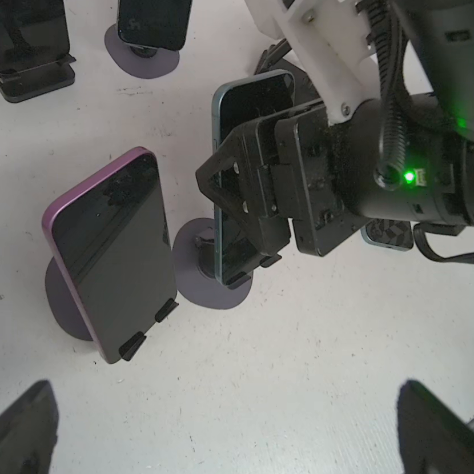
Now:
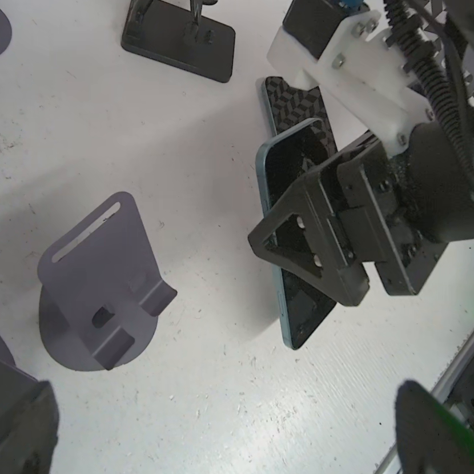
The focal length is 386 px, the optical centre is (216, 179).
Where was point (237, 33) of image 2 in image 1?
hidden
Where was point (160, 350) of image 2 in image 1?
[252, 310]
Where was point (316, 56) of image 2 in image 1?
moved
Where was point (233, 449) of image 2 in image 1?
[297, 404]
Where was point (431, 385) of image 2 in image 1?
[467, 419]
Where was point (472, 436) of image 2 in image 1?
on the gripper
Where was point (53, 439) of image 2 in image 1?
on the gripper
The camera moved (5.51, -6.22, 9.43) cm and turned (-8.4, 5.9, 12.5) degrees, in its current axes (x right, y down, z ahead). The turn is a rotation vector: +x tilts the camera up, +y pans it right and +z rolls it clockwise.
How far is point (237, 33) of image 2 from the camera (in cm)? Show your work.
Match in image 1: hidden, so can't triangulate
Estimated depth ≈ 44.5 cm
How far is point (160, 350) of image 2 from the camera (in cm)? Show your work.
Match in image 1: (252, 310)
Lens distortion: small, but non-square pixels can throw off triangulation
Estimated depth ≈ 28.4 cm
